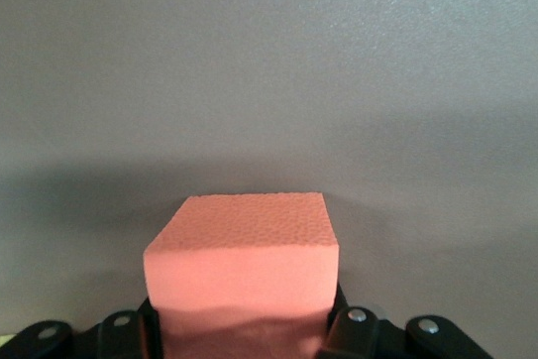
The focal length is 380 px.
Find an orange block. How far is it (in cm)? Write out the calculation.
Location: (242, 266)
Edges: (147, 284), (336, 284)
Size in the image = 336 - 147 = 189 px
True size ~ 5.8 cm
Distance = focal length * true size / size in the image = 380 * 5.8 / 189 = 11.7 cm
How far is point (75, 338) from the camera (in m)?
0.11
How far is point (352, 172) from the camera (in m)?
0.17
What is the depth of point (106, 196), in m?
0.18
